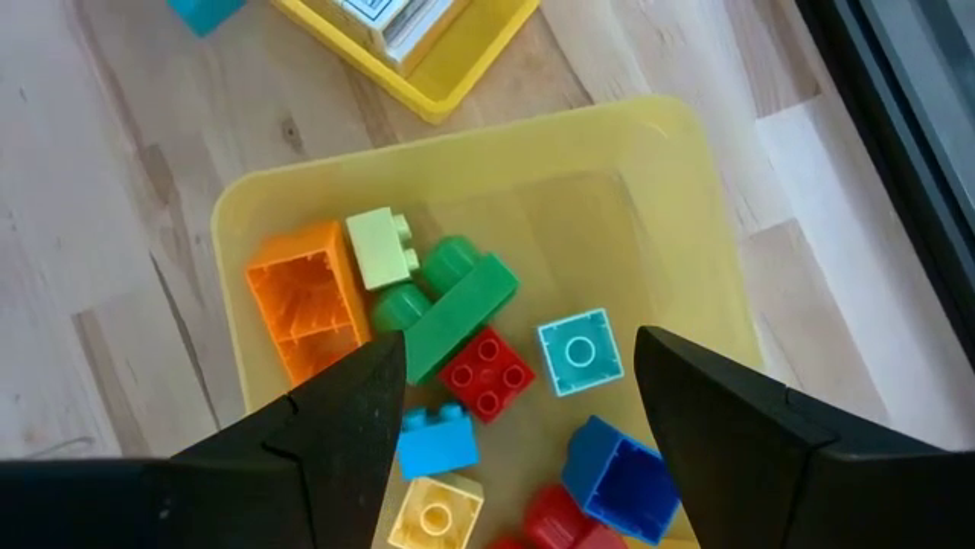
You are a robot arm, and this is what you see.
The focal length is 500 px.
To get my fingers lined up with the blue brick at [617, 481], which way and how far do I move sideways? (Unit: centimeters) Looks like 4.2 centimeters to the right.
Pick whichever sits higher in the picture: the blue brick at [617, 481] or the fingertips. In the picture, the fingertips appear higher than the blue brick at [617, 481].
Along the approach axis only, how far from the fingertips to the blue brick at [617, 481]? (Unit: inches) 2.3 inches along the approach axis.
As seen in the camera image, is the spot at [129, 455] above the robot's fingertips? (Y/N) N.
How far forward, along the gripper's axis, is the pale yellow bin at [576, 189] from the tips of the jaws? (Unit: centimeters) It's 15.5 centimeters.
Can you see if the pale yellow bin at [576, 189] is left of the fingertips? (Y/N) N
